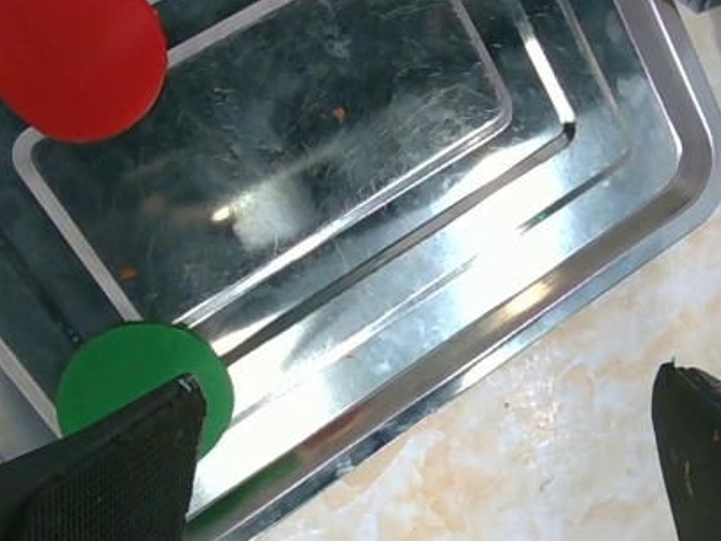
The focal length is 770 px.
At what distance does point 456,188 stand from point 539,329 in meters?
0.073

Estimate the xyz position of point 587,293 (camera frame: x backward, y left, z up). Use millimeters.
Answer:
(-339, -103, -11)

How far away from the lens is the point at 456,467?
0.336 m

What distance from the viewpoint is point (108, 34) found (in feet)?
0.929

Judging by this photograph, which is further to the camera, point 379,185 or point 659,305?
point 659,305

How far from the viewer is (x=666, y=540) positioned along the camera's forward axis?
0.366 m

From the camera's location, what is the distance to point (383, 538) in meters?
0.332

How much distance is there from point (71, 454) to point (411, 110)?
237 millimetres

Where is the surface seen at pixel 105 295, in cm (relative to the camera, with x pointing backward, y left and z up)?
(-29.7, 9.4, -1.0)

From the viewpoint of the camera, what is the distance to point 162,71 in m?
0.289

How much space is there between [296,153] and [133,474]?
207 mm

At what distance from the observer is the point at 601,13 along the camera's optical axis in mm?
328

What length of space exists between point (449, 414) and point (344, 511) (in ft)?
0.200

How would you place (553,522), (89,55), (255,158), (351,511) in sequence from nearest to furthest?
1. (89,55)
2. (255,158)
3. (351,511)
4. (553,522)

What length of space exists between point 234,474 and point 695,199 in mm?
237

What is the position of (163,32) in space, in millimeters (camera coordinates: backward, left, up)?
(-291, 71, 87)

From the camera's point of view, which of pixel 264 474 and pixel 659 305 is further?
pixel 659 305

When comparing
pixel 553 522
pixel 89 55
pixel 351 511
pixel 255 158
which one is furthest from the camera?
pixel 553 522

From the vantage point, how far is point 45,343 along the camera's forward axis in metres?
0.294

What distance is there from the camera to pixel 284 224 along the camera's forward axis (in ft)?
1.013

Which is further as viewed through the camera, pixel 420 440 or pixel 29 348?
pixel 420 440

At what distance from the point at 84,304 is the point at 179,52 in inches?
3.93

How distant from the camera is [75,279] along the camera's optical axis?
294 millimetres
